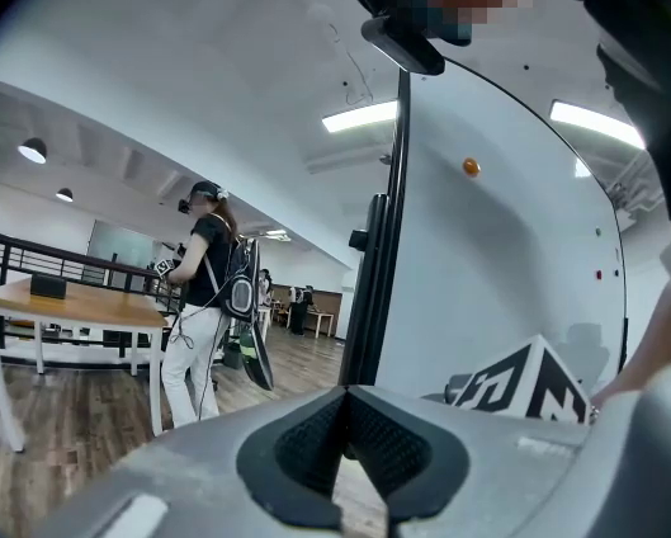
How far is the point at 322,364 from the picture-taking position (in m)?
2.703

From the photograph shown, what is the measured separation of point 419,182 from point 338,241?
399.7 centimetres

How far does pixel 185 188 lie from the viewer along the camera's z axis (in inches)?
153.47

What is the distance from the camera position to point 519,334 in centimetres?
20.7

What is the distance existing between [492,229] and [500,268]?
0.196ft

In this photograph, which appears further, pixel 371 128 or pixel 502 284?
pixel 371 128

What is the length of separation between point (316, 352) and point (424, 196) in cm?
349.0

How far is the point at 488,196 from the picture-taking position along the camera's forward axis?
9.68 inches

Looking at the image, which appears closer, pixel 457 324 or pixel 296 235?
pixel 457 324

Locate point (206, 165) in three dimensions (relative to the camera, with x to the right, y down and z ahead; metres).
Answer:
(-1.409, -1.159, 1.786)

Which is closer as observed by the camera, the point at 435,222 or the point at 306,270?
the point at 435,222

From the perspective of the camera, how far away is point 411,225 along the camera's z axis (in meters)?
0.231

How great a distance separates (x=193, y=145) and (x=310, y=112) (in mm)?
1529

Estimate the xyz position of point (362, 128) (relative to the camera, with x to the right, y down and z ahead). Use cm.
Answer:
(34.5, -192.4, 233.4)

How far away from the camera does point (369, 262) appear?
203mm

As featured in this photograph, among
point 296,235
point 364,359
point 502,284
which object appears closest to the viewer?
point 364,359

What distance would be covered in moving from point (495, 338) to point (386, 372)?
0.166m

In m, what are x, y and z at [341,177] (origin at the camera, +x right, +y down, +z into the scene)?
(0.104, -1.624, 3.247)

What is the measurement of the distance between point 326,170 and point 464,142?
3196 mm

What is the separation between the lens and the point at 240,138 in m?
2.085

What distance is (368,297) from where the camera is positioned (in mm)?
197

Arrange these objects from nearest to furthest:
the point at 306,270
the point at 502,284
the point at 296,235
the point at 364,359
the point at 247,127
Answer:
the point at 364,359 < the point at 502,284 < the point at 247,127 < the point at 296,235 < the point at 306,270

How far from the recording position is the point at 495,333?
20.8 cm
